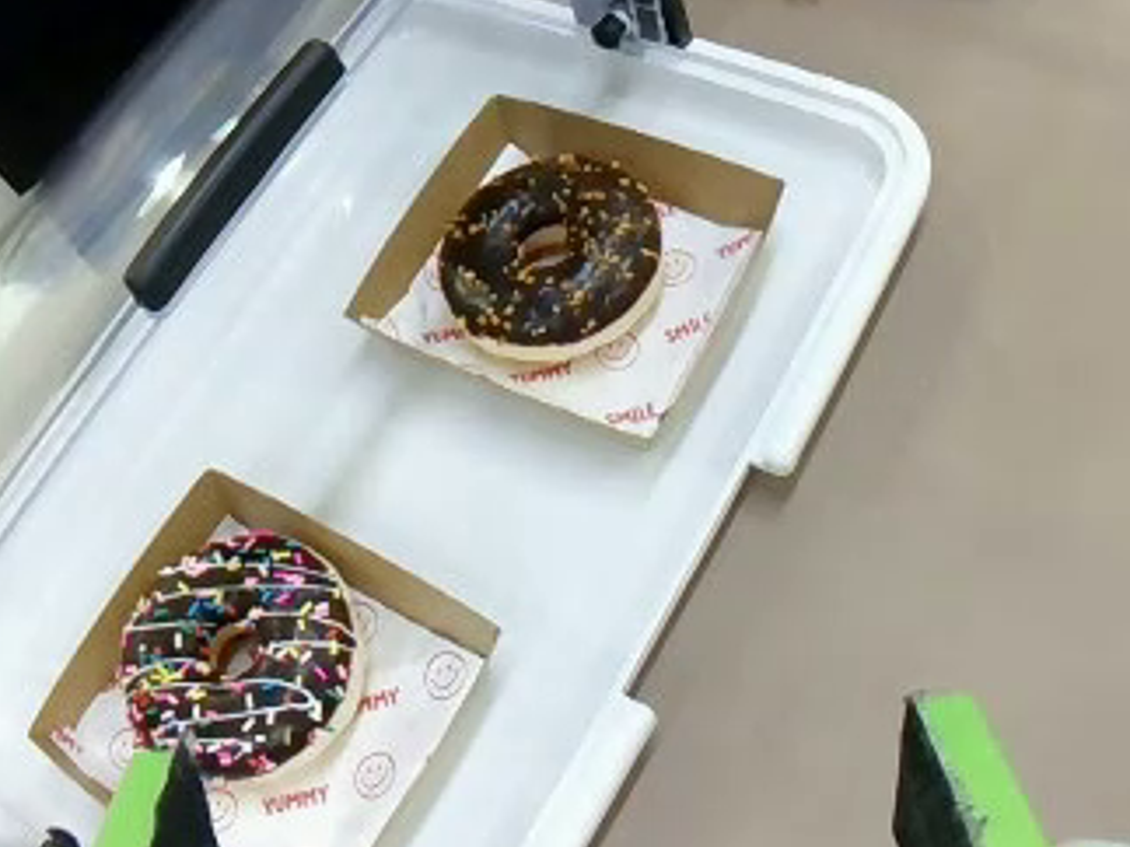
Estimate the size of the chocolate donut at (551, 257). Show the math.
Real size ≈ 9.2 cm
Edges: (451, 309), (654, 208)
Apparent size = √((654 - 451)² + (309 - 208)²) = 227 px
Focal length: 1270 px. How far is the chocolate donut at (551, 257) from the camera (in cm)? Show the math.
Distance from the camera = focal length × real size / apparent size = 1270 × 9.2 / 227 = 51.5 cm
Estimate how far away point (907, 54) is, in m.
0.569
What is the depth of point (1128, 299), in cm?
48.6
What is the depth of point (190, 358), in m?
0.545
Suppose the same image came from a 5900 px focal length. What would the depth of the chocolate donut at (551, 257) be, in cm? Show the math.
Distance from the camera = focal length × real size / apparent size = 5900 × 9.2 / 227 = 239.1 cm
